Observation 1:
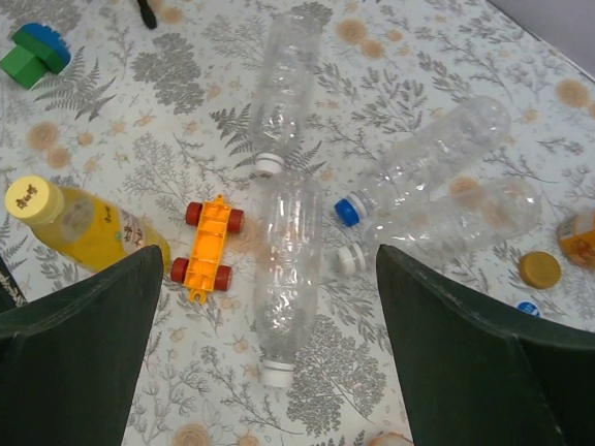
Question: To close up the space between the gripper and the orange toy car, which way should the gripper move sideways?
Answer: Left.

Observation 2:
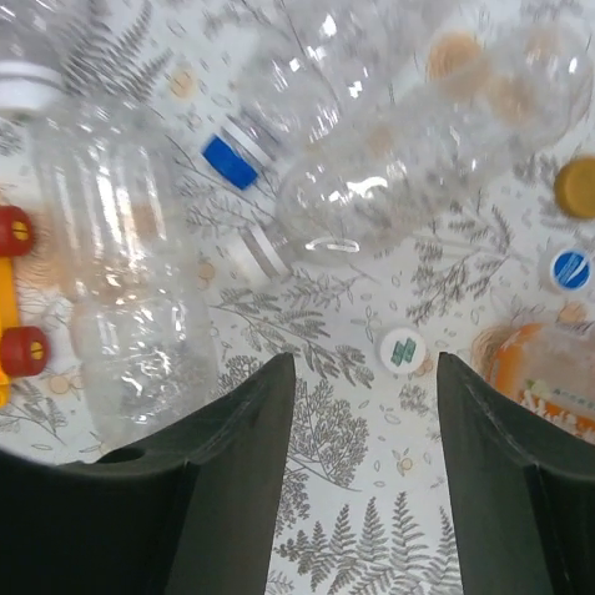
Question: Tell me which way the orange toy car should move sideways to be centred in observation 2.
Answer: Right.

